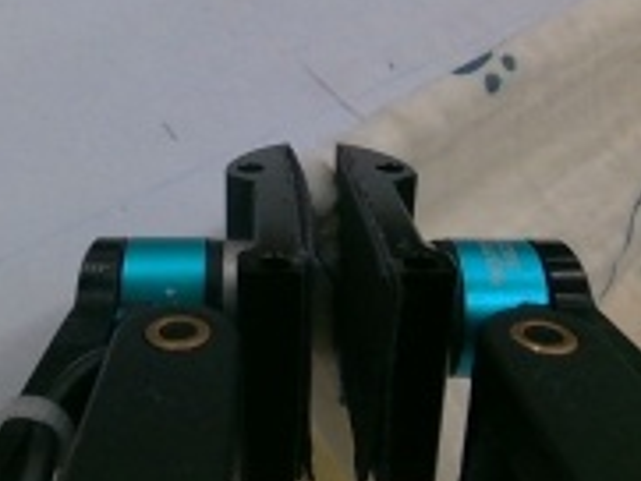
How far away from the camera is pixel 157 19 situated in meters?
0.19

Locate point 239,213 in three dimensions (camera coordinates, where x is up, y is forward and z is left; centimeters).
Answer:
(0.3, 9.5, 1.0)

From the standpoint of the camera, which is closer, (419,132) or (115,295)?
(115,295)

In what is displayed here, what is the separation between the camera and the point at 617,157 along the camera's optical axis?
0.17 metres

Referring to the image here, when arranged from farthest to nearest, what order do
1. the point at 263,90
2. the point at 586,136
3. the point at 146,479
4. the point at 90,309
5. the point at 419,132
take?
the point at 263,90 > the point at 586,136 > the point at 419,132 > the point at 90,309 > the point at 146,479

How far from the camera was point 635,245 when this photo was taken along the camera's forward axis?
0.18m

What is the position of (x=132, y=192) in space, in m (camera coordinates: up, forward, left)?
(0.010, 0.161, 0.040)

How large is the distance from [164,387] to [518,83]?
0.09 metres

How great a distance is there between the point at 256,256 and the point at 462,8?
171mm

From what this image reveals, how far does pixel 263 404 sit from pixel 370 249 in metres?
0.02

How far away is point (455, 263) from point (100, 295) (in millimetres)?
37

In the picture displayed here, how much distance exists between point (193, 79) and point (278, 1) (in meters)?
0.04

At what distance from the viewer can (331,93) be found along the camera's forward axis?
193mm

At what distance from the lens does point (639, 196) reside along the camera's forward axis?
17.4 centimetres

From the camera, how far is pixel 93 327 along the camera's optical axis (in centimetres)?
7.8

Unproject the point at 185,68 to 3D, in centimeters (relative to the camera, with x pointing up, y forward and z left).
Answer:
(4.2, 18.5, 3.3)

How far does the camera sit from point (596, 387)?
6.6cm

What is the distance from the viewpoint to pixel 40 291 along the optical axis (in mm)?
144

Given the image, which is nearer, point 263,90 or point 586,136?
point 586,136

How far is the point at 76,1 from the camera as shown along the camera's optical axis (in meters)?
0.19

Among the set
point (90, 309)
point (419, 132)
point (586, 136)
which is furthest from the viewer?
point (586, 136)

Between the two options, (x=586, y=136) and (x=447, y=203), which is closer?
(x=447, y=203)
